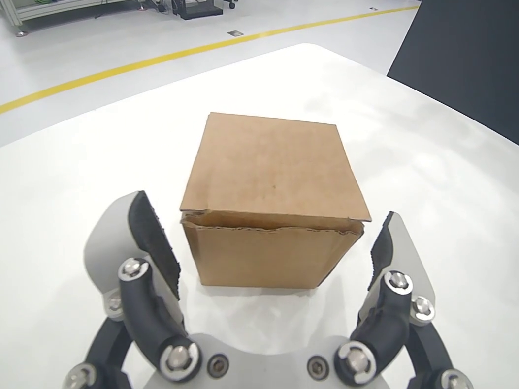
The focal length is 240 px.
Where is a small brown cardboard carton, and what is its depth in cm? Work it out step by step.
Pixel: (274, 207)
Endpoints: (183, 198), (365, 204)
Apparent size = sqrt((365 - 183)**2 + (204 - 198)**2) = 182 px
Actual size ~ 8.0 cm
Distance = focal length * actual size / apparent size = 240 * 8.0 / 182 = 10.5 cm
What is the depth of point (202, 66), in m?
1.71
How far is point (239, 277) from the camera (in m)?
0.15
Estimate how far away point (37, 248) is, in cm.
16.0
